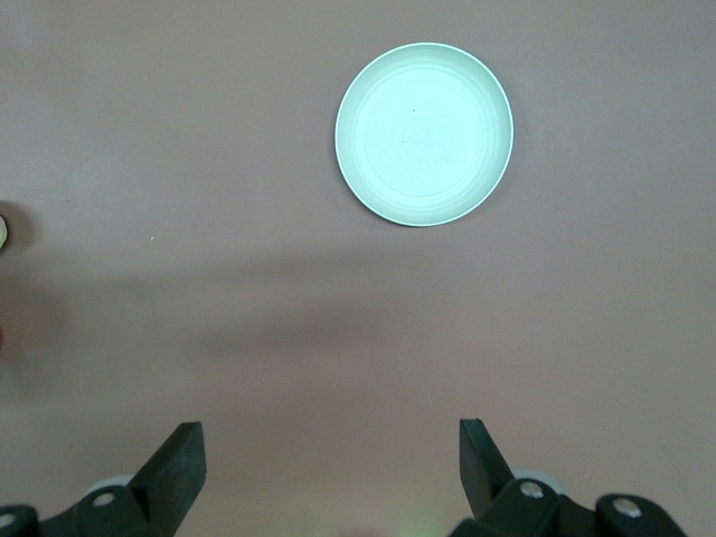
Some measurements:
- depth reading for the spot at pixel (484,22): 53.8 centimeters
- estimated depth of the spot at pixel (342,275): 60.5 centimeters
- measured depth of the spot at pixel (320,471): 66.2 centimeters
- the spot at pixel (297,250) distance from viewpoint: 60.2 centimeters
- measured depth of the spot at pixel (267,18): 54.9 centimeters
